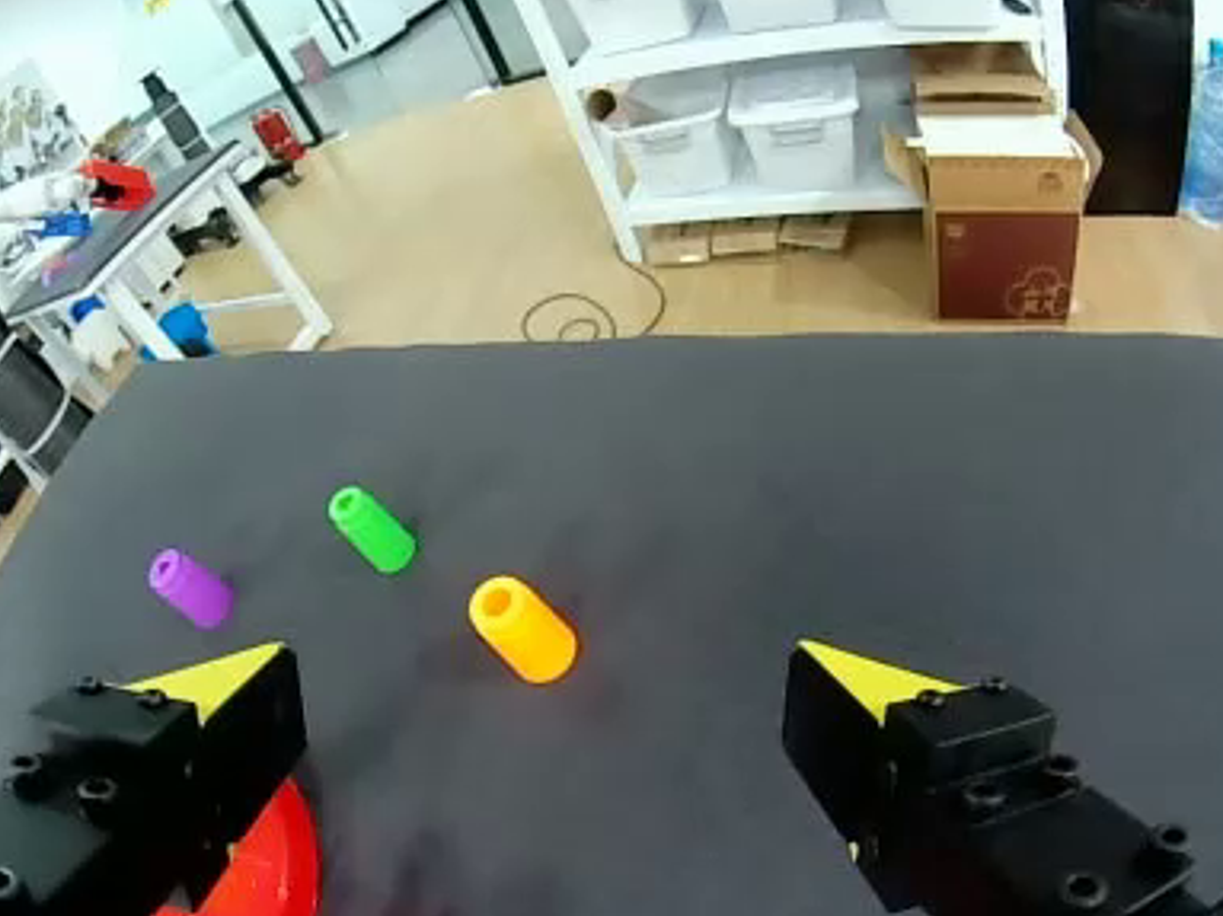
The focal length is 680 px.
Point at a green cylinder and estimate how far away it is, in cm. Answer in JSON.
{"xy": [359, 512], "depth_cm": 36.8}
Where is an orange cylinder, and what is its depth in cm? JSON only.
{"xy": [528, 633], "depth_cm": 29.1}
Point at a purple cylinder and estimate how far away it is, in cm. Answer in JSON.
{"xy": [202, 598], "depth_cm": 40.2}
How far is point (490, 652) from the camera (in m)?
0.332
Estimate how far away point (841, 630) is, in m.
0.271
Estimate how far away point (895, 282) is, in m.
1.492
